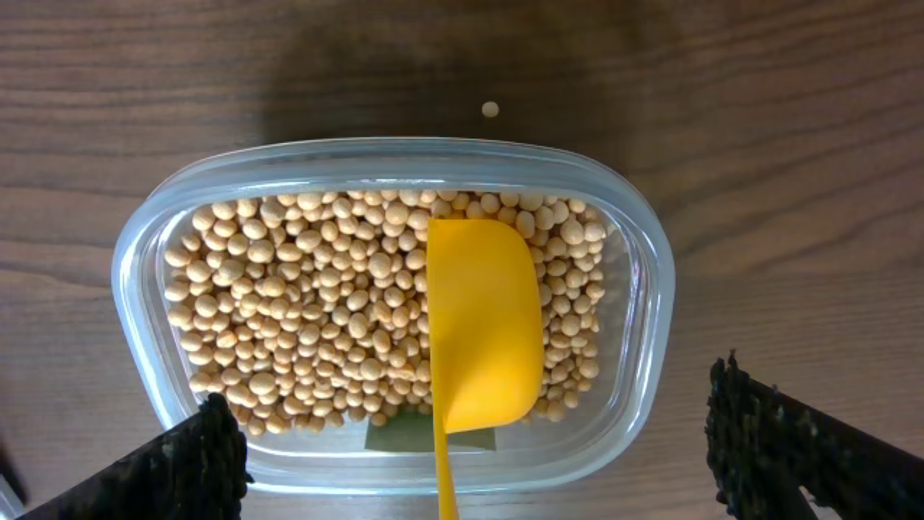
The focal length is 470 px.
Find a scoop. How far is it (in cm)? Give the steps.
Pixel: (482, 288)
Edges: (432, 370), (541, 365)
Apparent size = √((541 − 432)² + (370 − 365)²) = 109 px
True size ≈ 3.1 cm
Depth = focal length × true size / apparent size = 470 × 3.1 / 109 = 13.4 cm
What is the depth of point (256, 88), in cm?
17.8
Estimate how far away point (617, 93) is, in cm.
18.1
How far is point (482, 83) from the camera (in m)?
0.178
